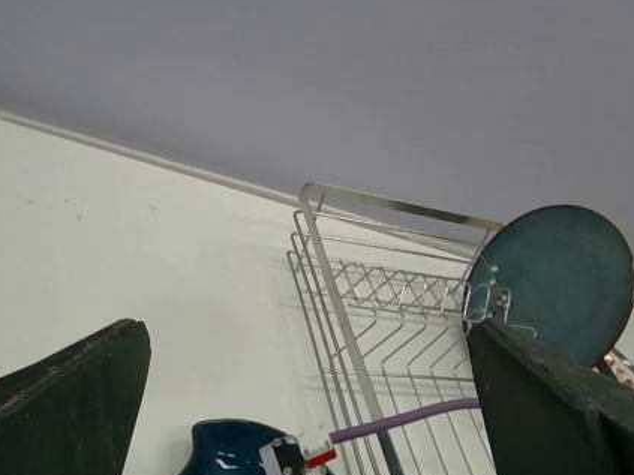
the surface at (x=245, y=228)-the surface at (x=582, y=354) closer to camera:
surface at (x=582, y=354)
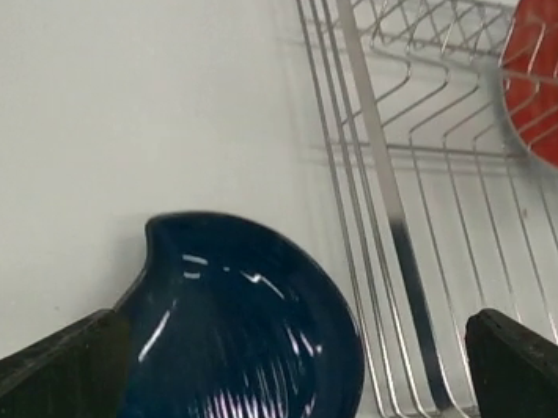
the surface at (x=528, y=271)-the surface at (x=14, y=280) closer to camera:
surface at (x=14, y=280)
